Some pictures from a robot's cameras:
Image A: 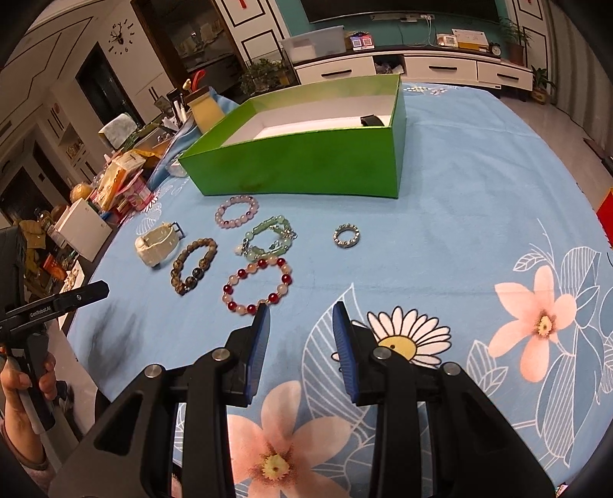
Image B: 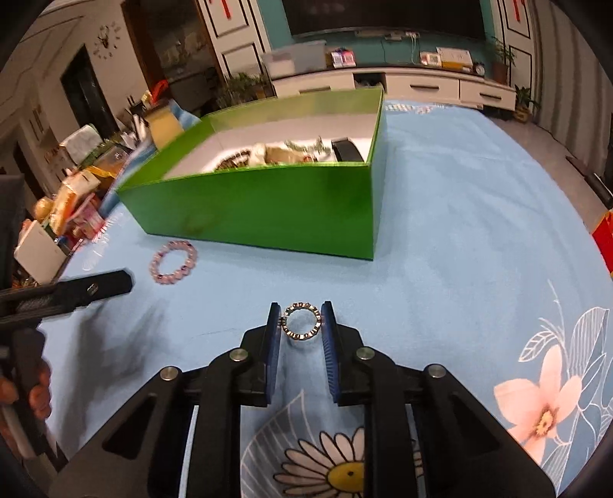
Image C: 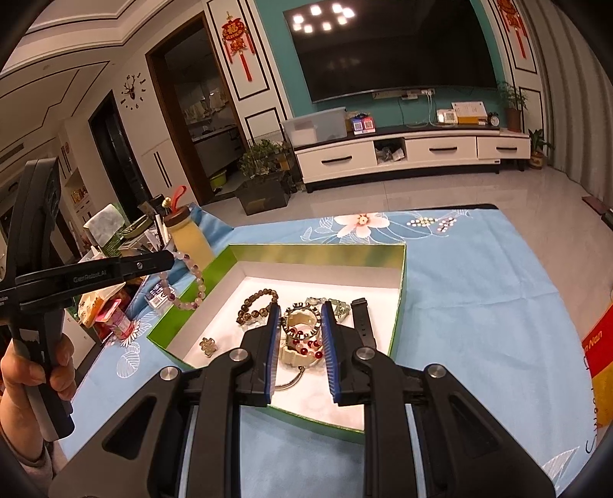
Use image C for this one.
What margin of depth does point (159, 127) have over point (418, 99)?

60.6 cm

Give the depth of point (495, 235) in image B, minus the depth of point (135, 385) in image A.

8.9 cm

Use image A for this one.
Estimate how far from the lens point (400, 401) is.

5.5 cm

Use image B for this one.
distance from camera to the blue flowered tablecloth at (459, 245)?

14.8 cm

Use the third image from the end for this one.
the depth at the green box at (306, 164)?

21.3 cm

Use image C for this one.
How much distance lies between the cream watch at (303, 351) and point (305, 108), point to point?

202.9 cm

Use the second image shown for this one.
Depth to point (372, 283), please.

14.7 cm

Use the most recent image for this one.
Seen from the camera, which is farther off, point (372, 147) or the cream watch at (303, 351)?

point (372, 147)

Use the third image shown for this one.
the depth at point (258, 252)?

35.8 cm

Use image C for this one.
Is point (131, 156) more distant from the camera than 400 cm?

no

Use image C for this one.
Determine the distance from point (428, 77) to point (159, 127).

276.5 cm

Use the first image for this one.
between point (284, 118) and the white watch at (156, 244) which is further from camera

point (284, 118)

